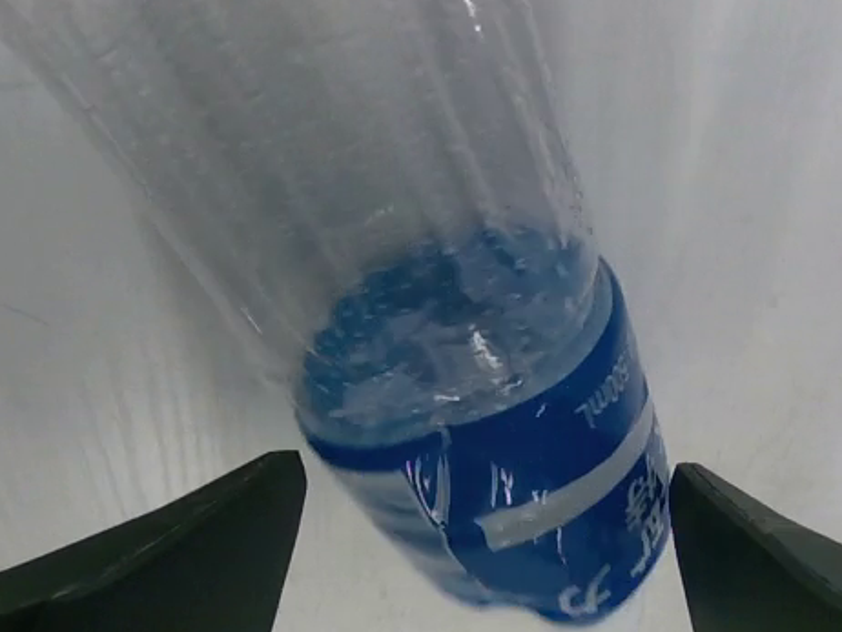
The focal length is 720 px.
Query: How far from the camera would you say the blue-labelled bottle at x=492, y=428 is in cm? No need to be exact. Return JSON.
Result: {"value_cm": 12}
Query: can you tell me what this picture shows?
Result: a close-up of a clear plastic bottle with a blue label over a pale surface, with two dark gripper fingers at the bottom corners.
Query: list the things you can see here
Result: plastic bottle, two gripper fingers, pale surface
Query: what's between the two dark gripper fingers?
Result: a clear plastic bottle
